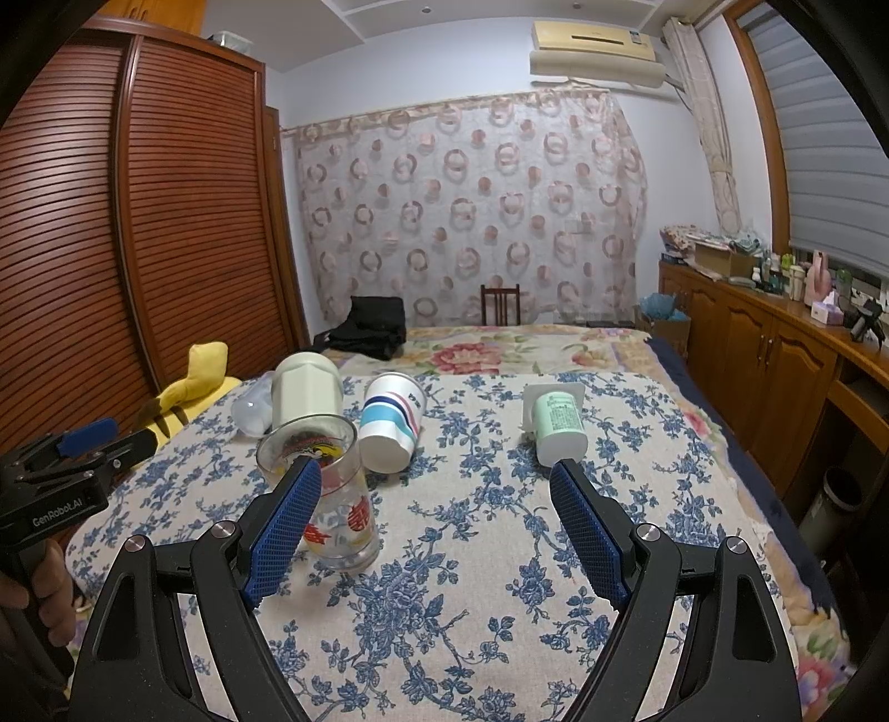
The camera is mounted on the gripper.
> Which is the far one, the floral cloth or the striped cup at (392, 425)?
It would be the striped cup.
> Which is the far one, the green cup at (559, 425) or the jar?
It would be the jar.
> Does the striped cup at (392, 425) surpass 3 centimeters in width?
yep
